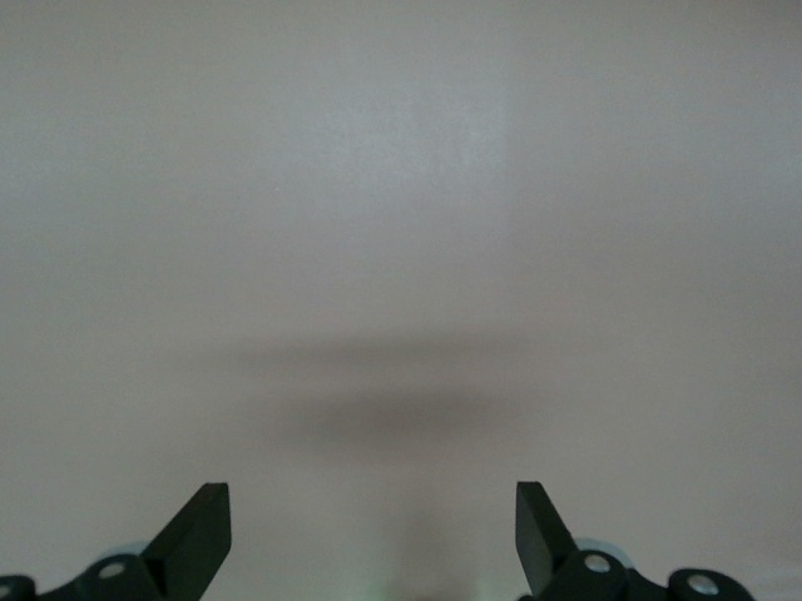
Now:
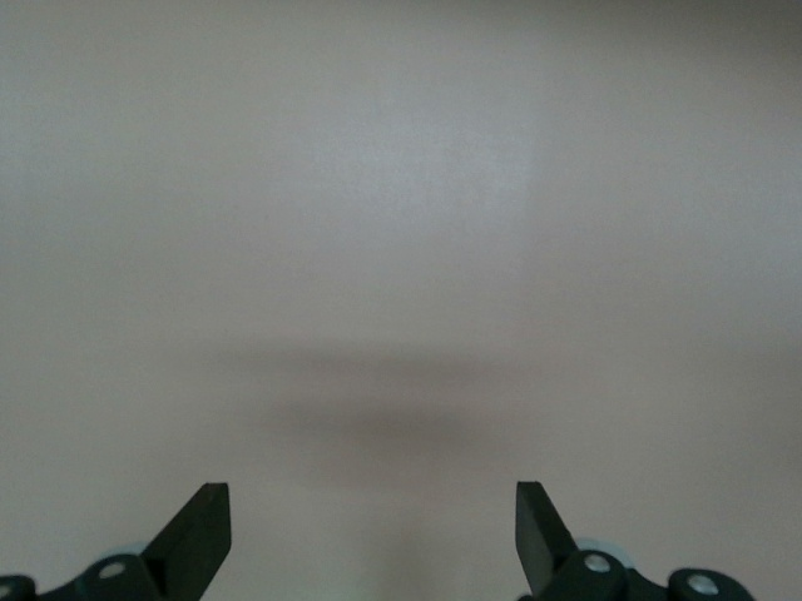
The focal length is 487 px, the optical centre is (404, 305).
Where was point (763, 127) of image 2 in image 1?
[748, 42]
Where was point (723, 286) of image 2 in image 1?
[719, 216]
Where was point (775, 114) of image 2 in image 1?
[759, 27]
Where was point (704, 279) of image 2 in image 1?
[699, 212]
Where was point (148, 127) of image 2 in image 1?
[103, 116]
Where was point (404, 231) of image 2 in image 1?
[381, 195]
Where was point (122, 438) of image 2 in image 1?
[120, 441]
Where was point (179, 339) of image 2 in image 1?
[165, 334]
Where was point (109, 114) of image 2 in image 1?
[60, 107]
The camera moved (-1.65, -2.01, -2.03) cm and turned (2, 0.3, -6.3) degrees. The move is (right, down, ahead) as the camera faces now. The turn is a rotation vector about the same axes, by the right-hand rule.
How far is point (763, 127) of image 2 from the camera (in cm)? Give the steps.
Match in image 1: (748, 42)
Lens distortion: small
Without the rotation = (748, 42) rotated by (-2, -0.3, 6.3) degrees = (764, 103)
Parallax in y = 103 - 127 = -24 px
Pixels from centre = 103 - 305 = -202 px
Depth = (focal length × move down - pixels from centre × move ahead) / parallax = (487 × (-2.01) - (-202) × (-2.03)) / (-24) = (-978.87 - 410.06) / (-24) = -1388.93 / (-24) = 57.9 cm
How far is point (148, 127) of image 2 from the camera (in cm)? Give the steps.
Match in image 1: (103, 116)
Lens distortion: small
Without the rotation = (103, 116) rotated by (-2, -0.3, 6.3) degrees = (125, 103)
Parallax in y = 103 - 127 = -24 px
Pixels from centre = 103 - 305 = -202 px
Depth = (focal length × move down - pixels from centre × move ahead) / parallax = (487 × (-2.01) - (-202) × (-2.03)) / (-24) = (-978.87 - 410.06) / (-24) = -1388.93 / (-24) = 57.9 cm
